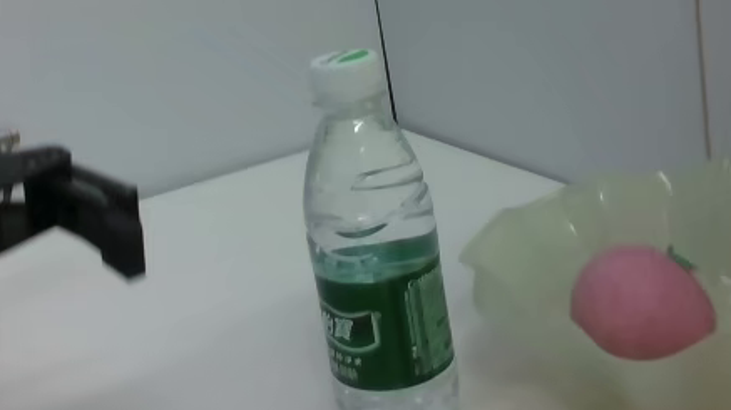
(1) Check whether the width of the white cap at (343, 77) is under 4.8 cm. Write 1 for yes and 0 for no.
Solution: 1
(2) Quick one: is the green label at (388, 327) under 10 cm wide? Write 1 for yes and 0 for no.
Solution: 1
